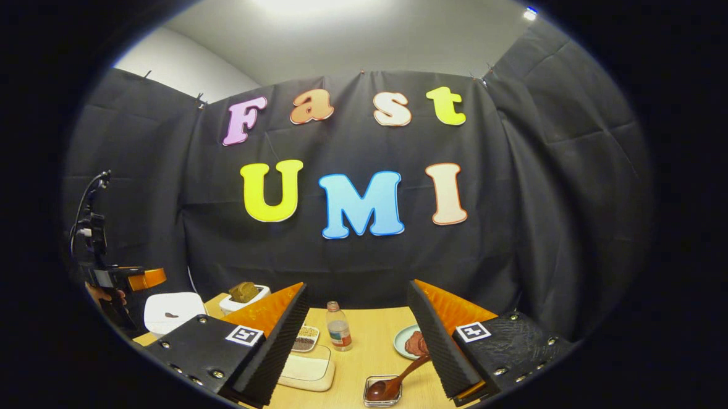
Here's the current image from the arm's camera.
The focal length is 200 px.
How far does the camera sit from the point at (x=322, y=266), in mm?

864 millimetres

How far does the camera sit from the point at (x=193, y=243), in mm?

737 millimetres

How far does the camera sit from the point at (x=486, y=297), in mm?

756 millimetres

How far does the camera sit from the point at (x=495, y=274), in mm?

773 millimetres

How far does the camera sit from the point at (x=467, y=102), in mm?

948 millimetres

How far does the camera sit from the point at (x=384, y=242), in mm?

866 millimetres

